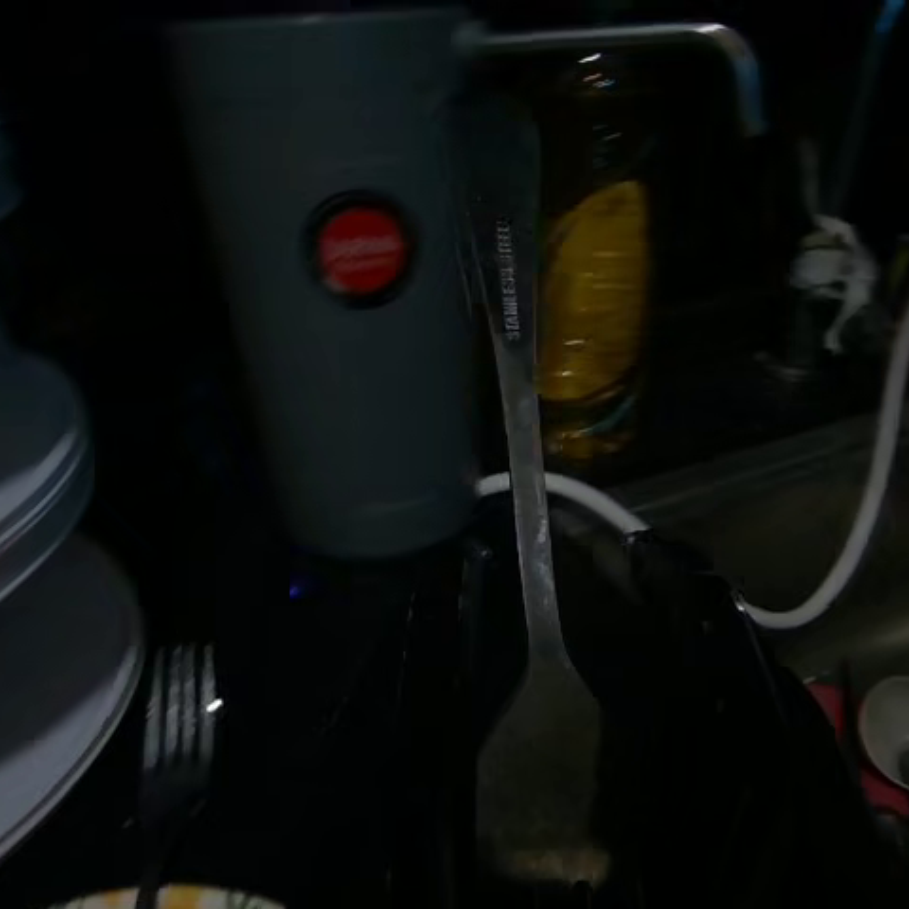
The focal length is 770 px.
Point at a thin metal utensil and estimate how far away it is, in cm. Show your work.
Pixel: (182, 701)
Endpoints: (143, 773), (207, 781)
Size in pixels = sqrt((207 - 143)**2 + (781 - 773)**2) = 64 px
Physical size ~ 2.3 cm
Depth = focal length * physical size / size in pixels = 770 * 2.3 / 64 = 27.7 cm
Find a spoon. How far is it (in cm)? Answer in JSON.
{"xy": [908, 718], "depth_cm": 52.2}
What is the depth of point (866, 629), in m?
0.61
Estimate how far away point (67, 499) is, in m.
0.25
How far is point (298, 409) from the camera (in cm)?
34.4
